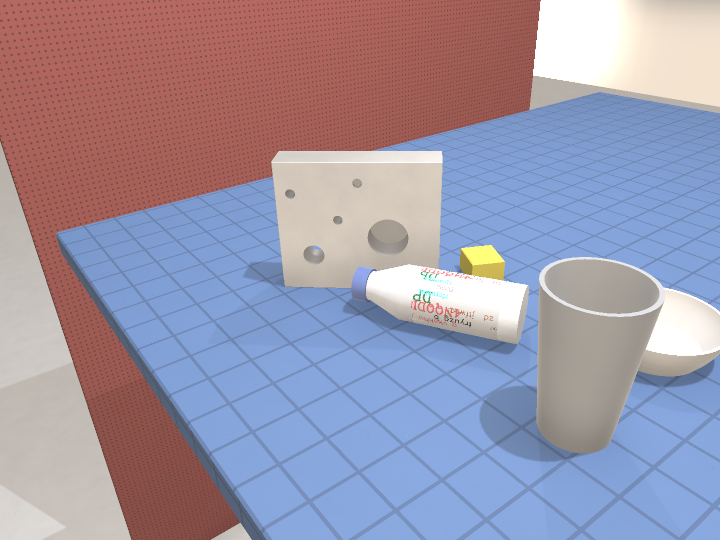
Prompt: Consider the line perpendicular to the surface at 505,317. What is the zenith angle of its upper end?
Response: 69°

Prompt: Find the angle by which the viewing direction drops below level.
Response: 29°

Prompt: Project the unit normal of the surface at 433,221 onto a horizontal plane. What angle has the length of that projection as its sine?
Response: 90°

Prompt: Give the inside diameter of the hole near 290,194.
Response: 0.009 meters

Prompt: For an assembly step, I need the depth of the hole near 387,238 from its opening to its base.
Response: 0.027 meters

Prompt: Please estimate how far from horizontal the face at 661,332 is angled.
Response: 0°

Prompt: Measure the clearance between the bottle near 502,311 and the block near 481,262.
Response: 0.049 meters

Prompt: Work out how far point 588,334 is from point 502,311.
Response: 0.132 meters

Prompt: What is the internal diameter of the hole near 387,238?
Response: 0.037 meters

